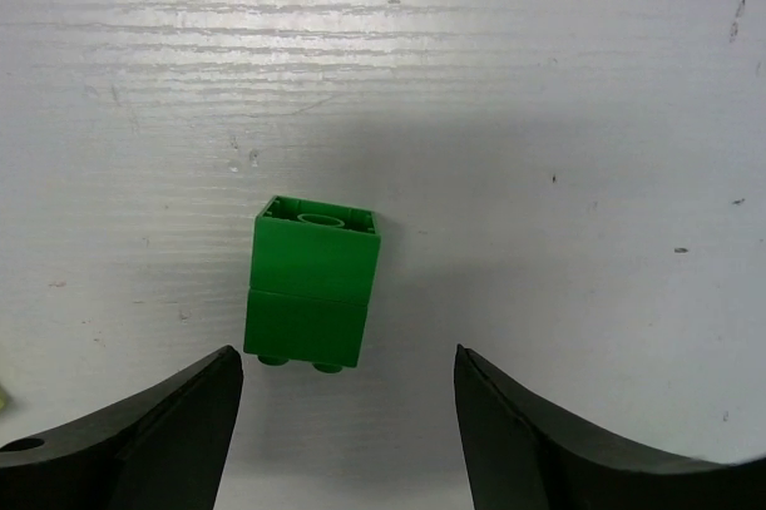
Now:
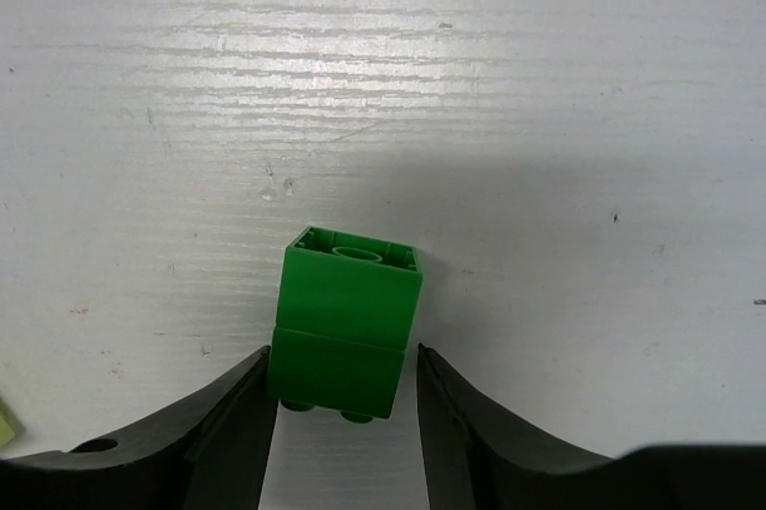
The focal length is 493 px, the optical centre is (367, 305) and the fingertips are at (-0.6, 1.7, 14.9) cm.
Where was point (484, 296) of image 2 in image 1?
[439, 254]
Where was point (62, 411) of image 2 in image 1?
[48, 380]
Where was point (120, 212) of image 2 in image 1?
[91, 187]
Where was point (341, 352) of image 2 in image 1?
[314, 309]
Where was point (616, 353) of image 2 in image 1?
[558, 302]
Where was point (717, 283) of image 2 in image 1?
[644, 235]
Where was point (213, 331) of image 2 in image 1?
[190, 297]
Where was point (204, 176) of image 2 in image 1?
[172, 150]
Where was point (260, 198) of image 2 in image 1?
[227, 170]
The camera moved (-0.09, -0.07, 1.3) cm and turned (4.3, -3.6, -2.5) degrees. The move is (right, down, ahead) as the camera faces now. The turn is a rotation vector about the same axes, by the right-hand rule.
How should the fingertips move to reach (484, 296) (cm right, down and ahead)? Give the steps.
Match in image 1: (439, 254)
Lens distortion: small
With the camera's turn undone = (439, 254) rotated by (-4.3, 3.6, 2.5) degrees = (472, 295)
Shift in x = 472 - 484 = -12 px
Pixels from centre = 472 - 367 = 105 px
Depth = (focal length * move right - pixels from centre * move ahead) / shift = (493 * (-0.09) - 105 * 1.3) / (-12) = (-44.37 - 136.5) / (-12) = -180.87 / (-12) = 15.1 cm
Right of the camera = (x - centre x) * depth / focal length = (484 - 367) * 15.1 / 493 = 3.6 cm
Down from the camera = (y - centre y) * depth / focal length = (296 - 305) * 15.1 / 493 = -0.3 cm
Offset = (right, down, depth) - fingertips = (3.6, -0.3, 15.1) - (-0.6, 1.7, 14.9) = (4.2, -2.0, 0.2) cm
Would closing now pinch that exact spot? no
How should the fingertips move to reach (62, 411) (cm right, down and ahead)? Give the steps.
Match in image 1: (48, 380)
Lens distortion: small
With the camera's turn undone = (48, 380) rotated by (-4.3, 3.6, 2.5) degrees = (83, 402)
Shift in x = 83 - 62 = 21 px
Pixels from centre = 83 - 367 = -284 px
Depth = (focal length * move right - pixels from centre * move ahead) / shift = (493 * (-0.09) - (-284) * 1.3) / 21 = (-44.37 - (-369.2)) / 21 = 324.83 / 21 = 15.5 cm
Right of the camera = (x - centre x) * depth / focal length = (62 - 367) * 15.5 / 493 = -9.6 cm
Down from the camera = (y - centre y) * depth / focal length = (411 - 305) * 15.5 / 493 = 3.3 cm
Offset = (right, down, depth) - fingertips = (-9.6, 3.3, 15.5) - (-0.6, 1.7, 14.9) = (-9.0, 1.6, 0.6) cm
Would closing now pinch that exact spot? no
